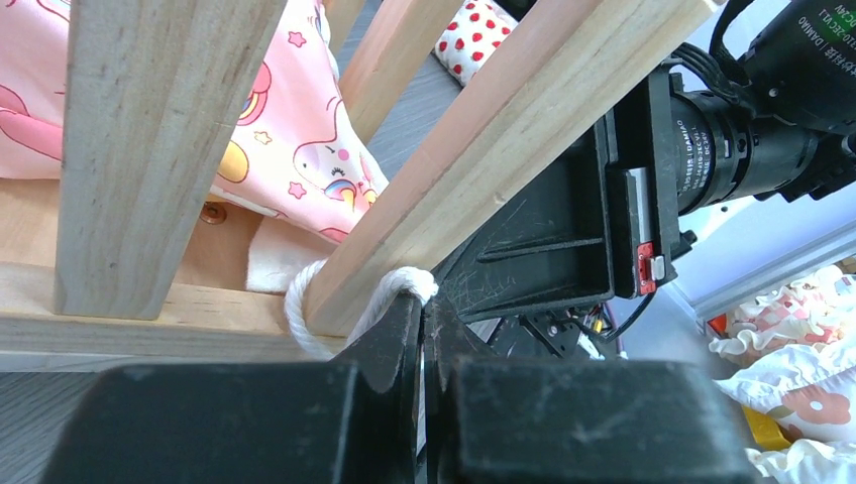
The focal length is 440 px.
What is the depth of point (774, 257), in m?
0.634
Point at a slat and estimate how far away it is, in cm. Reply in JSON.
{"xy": [165, 54], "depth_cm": 7.5}
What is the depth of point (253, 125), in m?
0.162
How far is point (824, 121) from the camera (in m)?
0.176
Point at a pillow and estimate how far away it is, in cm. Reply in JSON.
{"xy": [794, 387], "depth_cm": 55.8}
